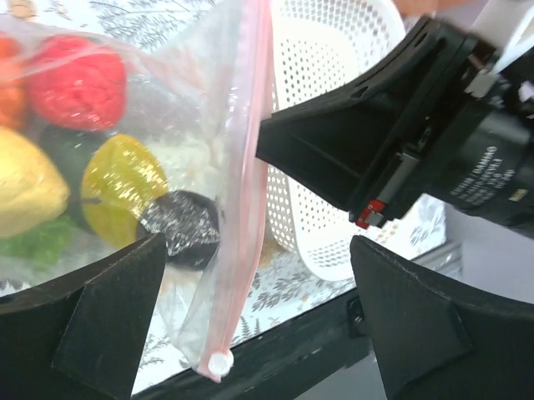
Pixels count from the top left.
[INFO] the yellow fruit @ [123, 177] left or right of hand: left
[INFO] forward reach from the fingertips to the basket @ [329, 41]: 40.7 cm
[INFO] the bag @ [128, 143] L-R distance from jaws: 9.8 cm to the left
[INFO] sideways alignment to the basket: 10.0 cm to the right
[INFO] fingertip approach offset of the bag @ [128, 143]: 10.7 cm
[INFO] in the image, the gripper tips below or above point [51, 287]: above
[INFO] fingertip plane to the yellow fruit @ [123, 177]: 8.2 cm
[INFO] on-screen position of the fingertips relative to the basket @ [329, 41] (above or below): below
